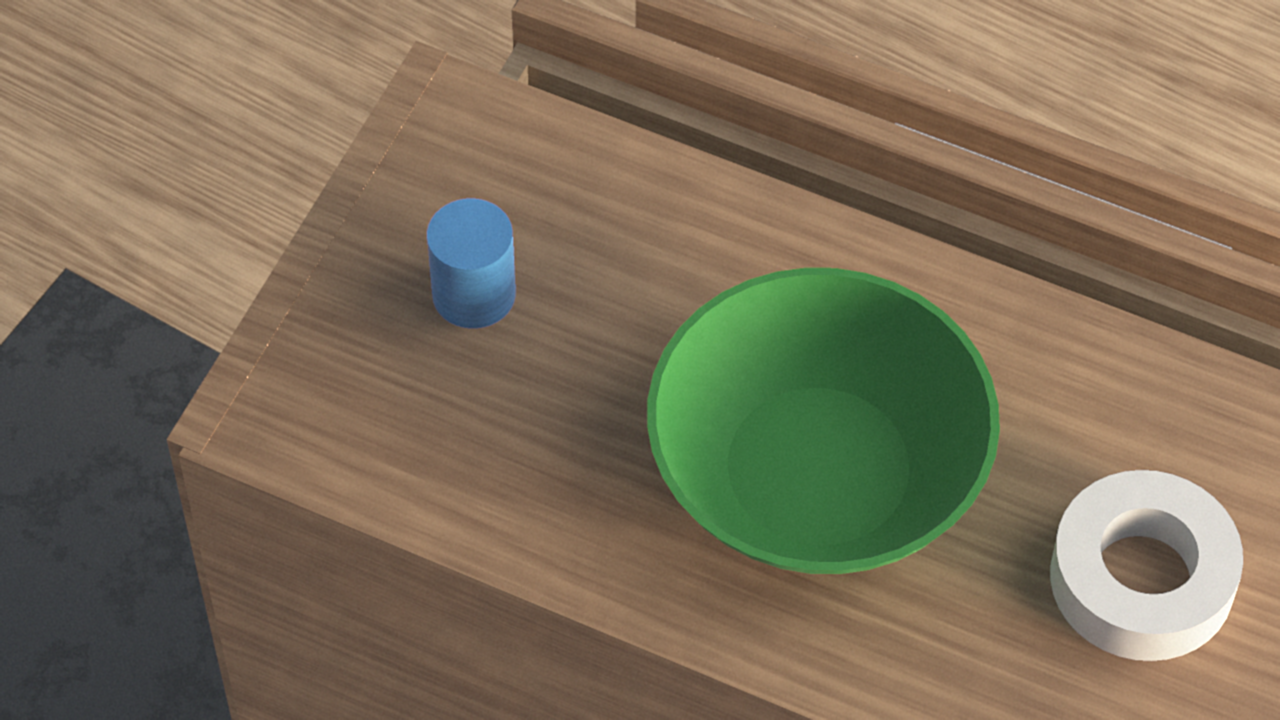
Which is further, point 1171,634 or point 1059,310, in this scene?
point 1059,310

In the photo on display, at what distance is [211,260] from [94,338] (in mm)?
998

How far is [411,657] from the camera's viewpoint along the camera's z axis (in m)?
1.177

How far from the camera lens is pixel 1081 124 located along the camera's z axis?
2.962 metres

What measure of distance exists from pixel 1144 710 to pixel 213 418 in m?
0.326

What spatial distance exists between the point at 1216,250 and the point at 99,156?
1885 millimetres

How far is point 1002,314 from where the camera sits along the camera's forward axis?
3.795 ft

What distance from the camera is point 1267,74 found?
117.80 inches

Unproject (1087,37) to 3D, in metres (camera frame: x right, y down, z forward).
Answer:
(0.404, -0.291, 3.013)

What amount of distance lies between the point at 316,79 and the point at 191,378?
1.140m

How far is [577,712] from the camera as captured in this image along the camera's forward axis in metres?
1.153

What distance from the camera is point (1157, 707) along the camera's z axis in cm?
107.8

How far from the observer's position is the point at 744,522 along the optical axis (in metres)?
1.105

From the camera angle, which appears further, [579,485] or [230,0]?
[230,0]

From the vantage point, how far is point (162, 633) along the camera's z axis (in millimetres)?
1792

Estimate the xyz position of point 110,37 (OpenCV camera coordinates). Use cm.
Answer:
(-47.8, -29.1, 301.0)

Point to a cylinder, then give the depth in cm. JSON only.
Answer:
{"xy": [471, 263], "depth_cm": 112.3}

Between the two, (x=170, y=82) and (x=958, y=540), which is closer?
(x=958, y=540)
